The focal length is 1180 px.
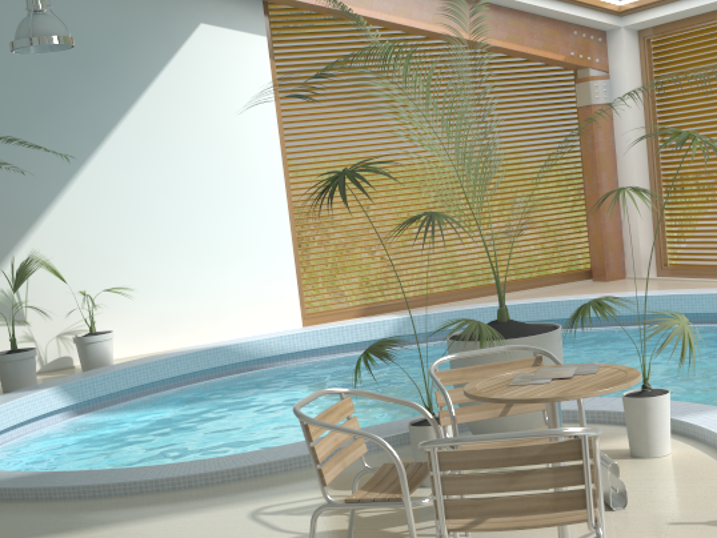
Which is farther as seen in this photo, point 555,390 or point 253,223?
point 253,223

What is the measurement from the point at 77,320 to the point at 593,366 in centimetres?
853

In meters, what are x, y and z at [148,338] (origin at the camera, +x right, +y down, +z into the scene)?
(-2.26, 0.76, 12.73)

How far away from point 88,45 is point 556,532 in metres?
8.94

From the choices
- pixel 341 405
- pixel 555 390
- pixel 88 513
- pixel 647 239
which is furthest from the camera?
pixel 647 239

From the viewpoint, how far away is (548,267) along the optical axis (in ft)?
66.4

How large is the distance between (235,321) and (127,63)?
2971 millimetres

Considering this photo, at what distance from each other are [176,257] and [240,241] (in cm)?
75

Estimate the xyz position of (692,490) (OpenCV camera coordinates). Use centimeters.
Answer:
(155, 103, 539)

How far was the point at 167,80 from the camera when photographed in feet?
41.9

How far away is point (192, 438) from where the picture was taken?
9251 mm

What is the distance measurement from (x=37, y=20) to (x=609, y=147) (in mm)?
7726

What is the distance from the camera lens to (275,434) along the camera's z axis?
9.04m

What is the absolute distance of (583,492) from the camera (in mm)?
3864

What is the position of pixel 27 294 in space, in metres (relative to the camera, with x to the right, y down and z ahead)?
(-3.40, 0.27, 12.20)

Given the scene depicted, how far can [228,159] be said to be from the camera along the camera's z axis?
13072 mm

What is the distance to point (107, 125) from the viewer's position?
493 inches

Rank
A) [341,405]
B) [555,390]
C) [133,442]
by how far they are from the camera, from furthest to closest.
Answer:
[133,442] → [341,405] → [555,390]

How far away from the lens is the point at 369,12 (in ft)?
43.9

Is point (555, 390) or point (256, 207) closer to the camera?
point (555, 390)

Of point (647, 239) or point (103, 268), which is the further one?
point (647, 239)

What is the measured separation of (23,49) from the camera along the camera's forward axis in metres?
9.78

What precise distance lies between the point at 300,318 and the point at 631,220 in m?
4.39
